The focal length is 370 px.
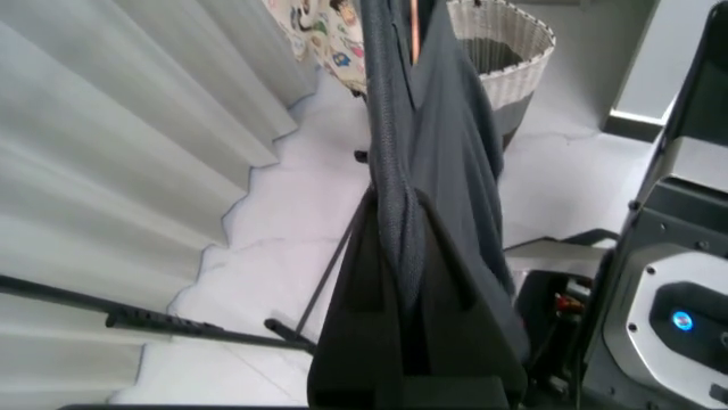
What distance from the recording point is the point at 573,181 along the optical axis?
45.50 inches

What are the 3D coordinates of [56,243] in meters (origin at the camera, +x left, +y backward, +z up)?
(0.855, -1.023, -0.096)

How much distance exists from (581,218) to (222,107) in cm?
121.4

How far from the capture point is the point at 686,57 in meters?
0.89

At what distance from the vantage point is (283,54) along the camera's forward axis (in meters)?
1.47

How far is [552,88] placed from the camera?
1.30 meters

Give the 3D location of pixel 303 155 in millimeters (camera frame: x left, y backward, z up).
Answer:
(244, -1554, 223)

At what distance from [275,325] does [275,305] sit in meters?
0.08

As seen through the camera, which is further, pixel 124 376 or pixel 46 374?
pixel 124 376

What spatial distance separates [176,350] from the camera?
137.8 centimetres

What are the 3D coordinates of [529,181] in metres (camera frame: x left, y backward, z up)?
(-0.549, -1.198, 0.088)

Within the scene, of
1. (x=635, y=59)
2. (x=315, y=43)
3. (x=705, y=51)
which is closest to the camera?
(x=705, y=51)

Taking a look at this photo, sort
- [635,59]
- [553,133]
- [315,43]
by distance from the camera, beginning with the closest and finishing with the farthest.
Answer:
[315,43] < [635,59] < [553,133]

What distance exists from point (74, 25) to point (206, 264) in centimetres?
90.8

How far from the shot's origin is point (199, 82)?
1187mm

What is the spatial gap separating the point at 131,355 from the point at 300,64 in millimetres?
1322

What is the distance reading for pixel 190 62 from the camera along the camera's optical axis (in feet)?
3.75

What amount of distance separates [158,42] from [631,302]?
1224mm

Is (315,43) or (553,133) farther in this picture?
(553,133)

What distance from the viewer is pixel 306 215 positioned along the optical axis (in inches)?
56.44

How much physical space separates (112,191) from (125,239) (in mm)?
196

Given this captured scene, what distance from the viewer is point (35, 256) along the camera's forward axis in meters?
1.01

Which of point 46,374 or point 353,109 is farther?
point 353,109
